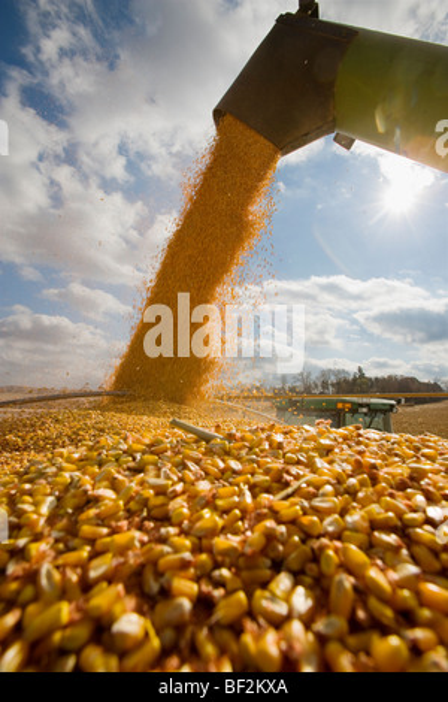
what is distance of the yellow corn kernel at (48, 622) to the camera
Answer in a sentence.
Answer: It's about 9.1 centimetres away.
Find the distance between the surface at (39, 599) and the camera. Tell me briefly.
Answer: Roughly 9.5 centimetres from the viewpoint.
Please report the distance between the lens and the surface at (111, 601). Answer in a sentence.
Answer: The depth is 9.3 centimetres.
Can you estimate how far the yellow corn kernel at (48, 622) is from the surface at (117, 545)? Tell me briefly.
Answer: Roughly 2.0 centimetres.
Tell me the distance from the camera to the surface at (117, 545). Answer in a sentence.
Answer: It's about 10.2 centimetres away.
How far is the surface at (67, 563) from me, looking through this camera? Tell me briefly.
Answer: Approximately 10.0 centimetres.
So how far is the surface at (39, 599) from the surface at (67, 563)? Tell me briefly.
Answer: ~0.9 centimetres
